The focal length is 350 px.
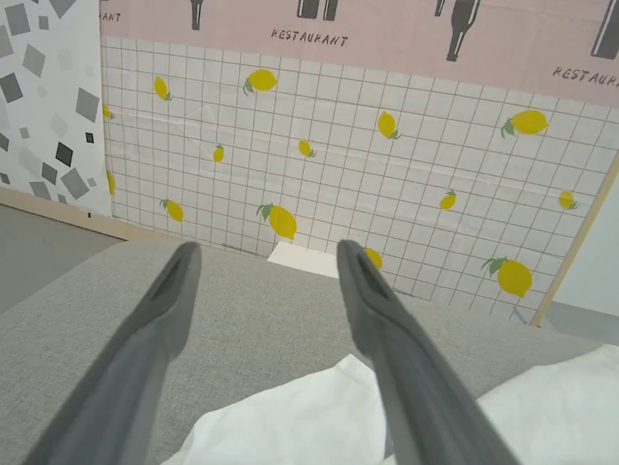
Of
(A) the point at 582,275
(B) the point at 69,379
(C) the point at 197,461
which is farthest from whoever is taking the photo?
(A) the point at 582,275

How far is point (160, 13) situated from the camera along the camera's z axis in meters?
0.80

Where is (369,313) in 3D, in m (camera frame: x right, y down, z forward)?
(0.014, 0.020, 0.089)

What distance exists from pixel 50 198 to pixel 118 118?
0.44m

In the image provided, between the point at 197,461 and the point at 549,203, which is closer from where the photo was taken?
the point at 197,461

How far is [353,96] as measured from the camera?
0.82m

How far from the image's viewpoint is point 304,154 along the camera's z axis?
2.929 feet

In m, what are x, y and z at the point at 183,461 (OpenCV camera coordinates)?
(-0.079, 0.145, 0.210)

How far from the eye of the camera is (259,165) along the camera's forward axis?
36.31 inches

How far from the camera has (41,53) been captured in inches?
34.65

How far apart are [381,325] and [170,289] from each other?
0.05 metres

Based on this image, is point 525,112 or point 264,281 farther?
point 525,112

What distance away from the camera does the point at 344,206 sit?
3.052 feet

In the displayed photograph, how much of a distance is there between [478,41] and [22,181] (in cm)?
140.1

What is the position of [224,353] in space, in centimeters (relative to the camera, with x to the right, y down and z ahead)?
(-7.3, 10.5, 29.8)

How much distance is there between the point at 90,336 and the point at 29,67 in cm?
106.2

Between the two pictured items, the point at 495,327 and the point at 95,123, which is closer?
the point at 495,327

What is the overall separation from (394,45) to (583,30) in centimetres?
34.9

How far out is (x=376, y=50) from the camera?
0.78 m

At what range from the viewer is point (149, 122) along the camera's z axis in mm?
921

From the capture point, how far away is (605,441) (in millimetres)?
289

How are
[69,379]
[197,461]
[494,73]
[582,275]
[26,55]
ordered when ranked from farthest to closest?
[582,275] → [26,55] → [494,73] → [69,379] → [197,461]

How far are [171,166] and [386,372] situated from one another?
100.4 centimetres
